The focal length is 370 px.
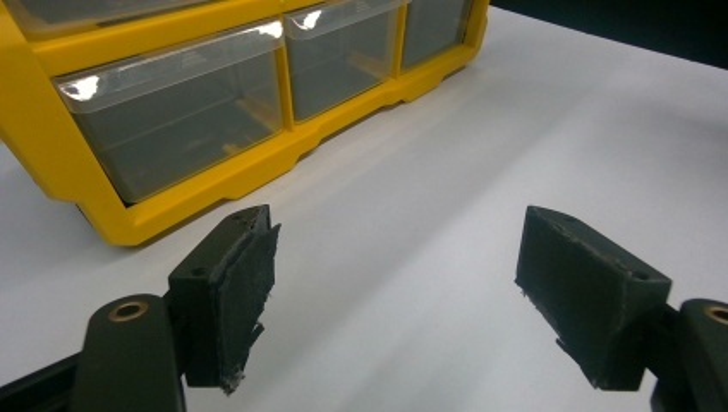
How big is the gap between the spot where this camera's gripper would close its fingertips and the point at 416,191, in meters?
0.167

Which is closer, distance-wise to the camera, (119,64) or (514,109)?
(119,64)

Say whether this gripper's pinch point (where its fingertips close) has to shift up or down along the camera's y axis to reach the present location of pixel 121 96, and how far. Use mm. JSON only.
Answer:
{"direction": "up", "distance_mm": 58}

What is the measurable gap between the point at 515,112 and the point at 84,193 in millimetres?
345

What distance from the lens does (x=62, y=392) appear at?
0.058 meters

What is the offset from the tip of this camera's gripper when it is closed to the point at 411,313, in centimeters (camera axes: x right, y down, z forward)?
(1.7, 5.2, 9.5)

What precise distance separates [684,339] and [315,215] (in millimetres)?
213

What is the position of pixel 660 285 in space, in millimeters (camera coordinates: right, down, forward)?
(54, 15, 68)

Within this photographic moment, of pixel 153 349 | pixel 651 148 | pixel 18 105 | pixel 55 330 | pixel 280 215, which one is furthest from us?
pixel 651 148

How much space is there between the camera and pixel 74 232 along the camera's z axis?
235 mm

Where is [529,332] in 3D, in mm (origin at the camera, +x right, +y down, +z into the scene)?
(91, 69, 203)

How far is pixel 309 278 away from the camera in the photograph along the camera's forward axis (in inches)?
8.69

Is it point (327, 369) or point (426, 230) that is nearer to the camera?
point (327, 369)

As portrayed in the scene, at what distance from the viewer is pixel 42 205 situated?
0.249 meters

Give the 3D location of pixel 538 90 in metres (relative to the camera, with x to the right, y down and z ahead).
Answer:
(0.183, -0.122, 0.391)

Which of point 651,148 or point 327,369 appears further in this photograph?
point 651,148

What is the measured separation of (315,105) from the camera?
0.938 feet

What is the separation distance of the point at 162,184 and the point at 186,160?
0.79 inches

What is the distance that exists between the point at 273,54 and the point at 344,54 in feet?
0.219

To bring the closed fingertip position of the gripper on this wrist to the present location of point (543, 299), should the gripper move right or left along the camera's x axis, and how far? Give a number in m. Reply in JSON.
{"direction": "right", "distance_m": 0.035}

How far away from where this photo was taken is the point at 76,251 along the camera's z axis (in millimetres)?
226

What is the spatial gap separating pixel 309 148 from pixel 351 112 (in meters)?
0.050

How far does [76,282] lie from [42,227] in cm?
5.7

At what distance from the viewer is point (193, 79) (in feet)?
0.670

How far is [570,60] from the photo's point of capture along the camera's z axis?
0.444 meters

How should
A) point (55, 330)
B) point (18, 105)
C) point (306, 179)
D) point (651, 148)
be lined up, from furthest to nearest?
point (651, 148), point (306, 179), point (55, 330), point (18, 105)

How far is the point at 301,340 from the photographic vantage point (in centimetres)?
19.4
